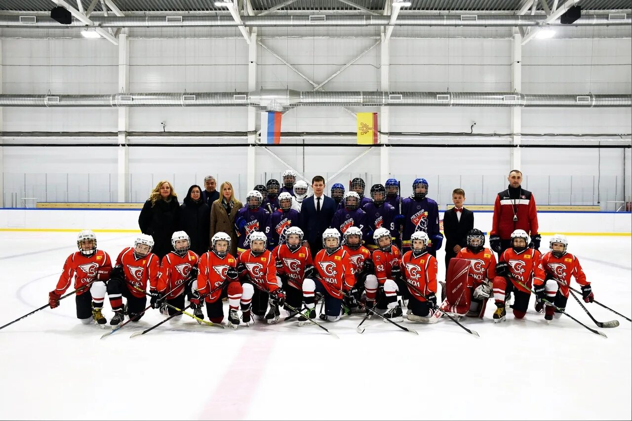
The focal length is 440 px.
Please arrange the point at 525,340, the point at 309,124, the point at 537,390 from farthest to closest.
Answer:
the point at 309,124 → the point at 525,340 → the point at 537,390

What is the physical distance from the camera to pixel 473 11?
1518 cm

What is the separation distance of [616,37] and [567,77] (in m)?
2.12

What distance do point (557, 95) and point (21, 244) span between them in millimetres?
16439

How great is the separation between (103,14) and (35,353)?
15.6m

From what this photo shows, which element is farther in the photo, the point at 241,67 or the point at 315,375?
the point at 241,67

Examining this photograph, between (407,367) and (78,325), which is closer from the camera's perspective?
(407,367)

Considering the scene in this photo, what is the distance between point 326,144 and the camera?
15.7m

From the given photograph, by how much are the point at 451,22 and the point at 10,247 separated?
13.2 m

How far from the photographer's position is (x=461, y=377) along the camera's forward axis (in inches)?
108

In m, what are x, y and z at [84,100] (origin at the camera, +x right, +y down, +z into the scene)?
(-8.10, -3.83, 15.49)

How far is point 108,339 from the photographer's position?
11.6 ft

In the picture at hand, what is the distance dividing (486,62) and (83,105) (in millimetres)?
14357

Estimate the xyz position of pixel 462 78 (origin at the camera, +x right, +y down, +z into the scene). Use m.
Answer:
(5.24, -4.74, 15.88)

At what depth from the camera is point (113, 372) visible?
9.32 ft

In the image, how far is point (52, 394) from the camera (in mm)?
2506

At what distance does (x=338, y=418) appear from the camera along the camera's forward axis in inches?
89.1

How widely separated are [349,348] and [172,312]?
1.76 m

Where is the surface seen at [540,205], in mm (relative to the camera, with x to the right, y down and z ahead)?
(7748, -187, 15281)

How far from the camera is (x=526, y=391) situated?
2531mm

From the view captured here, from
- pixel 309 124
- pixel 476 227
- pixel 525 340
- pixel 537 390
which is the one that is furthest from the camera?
pixel 309 124

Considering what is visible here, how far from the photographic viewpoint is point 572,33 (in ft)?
51.7

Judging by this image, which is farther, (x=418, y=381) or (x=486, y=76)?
(x=486, y=76)
